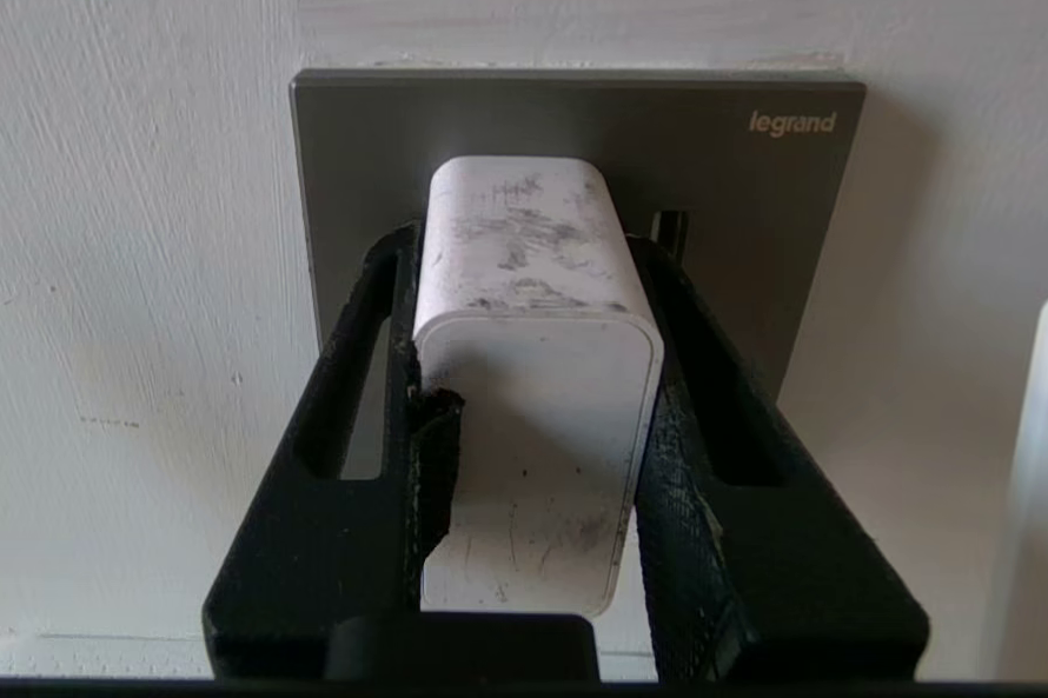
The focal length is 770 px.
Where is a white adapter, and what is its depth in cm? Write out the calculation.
Location: (525, 369)
Opposite edges: (422, 377), (654, 393)
Apparent size = √((654 − 422)² + (393 − 377)²) = 233 px
Actual size ≈ 2.8 cm
Depth = focal length × actual size ÷ apparent size = 770 × 2.8 ÷ 233 = 9.3 cm
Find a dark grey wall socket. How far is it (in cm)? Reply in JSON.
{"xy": [756, 193], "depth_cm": 12.3}
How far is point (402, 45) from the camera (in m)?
0.120
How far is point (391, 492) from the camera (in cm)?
7.5
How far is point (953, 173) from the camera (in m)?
0.129
